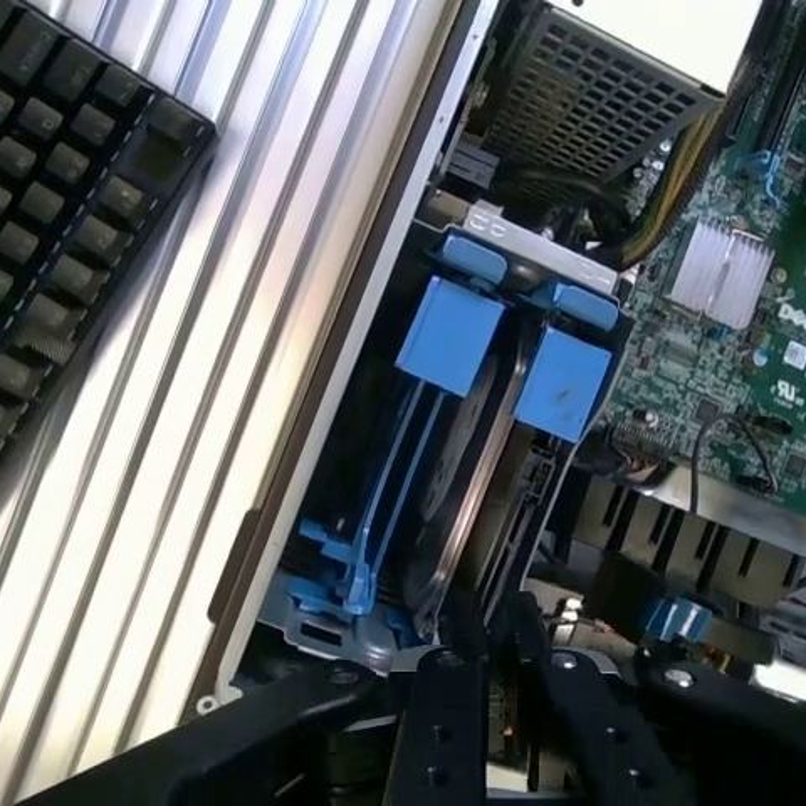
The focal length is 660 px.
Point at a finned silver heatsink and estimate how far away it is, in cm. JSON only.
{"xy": [724, 264], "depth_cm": 32.2}
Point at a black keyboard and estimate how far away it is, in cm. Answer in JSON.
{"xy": [49, 160], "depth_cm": 26.8}
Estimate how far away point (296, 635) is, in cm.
17.9
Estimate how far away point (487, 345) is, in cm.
17.6
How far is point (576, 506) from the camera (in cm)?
25.0
